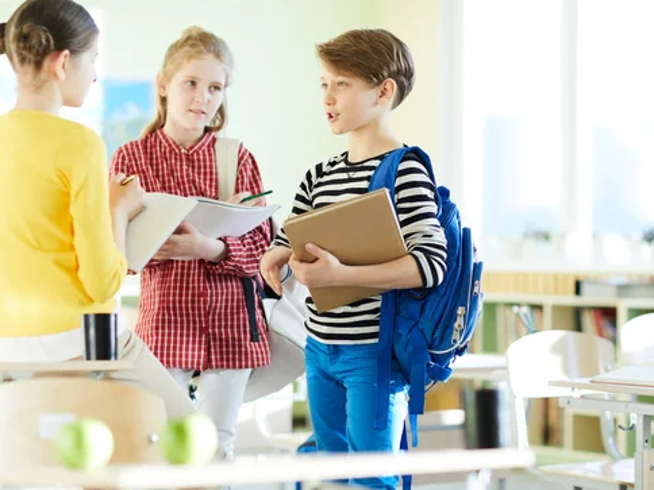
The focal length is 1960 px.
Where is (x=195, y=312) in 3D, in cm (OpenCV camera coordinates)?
(-32, 16, 476)

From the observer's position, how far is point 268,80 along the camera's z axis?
12.0m

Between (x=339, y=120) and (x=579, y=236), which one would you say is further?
(x=579, y=236)

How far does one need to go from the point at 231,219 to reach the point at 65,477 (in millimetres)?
2101

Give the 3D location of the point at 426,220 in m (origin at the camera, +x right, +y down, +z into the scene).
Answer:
(0.21, -0.05, 4.13)

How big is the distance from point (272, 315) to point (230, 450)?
44 cm

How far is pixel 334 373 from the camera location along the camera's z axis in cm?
419

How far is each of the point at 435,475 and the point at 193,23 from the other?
6223 mm

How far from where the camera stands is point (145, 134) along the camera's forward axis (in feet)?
16.3

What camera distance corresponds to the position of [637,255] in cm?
991

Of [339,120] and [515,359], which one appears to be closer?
[339,120]

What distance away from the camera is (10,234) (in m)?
3.76

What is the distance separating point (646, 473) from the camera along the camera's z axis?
4973 millimetres

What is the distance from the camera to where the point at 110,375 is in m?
3.98

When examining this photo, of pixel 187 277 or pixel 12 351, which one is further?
pixel 187 277

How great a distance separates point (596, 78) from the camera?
10.5 metres

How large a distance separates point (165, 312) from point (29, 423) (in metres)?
1.40

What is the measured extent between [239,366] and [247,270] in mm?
237

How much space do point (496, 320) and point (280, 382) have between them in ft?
18.6

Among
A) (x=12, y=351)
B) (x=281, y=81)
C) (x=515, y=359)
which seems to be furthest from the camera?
(x=281, y=81)

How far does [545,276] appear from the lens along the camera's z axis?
10.2 meters

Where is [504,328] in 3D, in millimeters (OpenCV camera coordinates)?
(948, 447, 10474)

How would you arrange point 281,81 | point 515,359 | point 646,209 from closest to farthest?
1. point 515,359
2. point 646,209
3. point 281,81
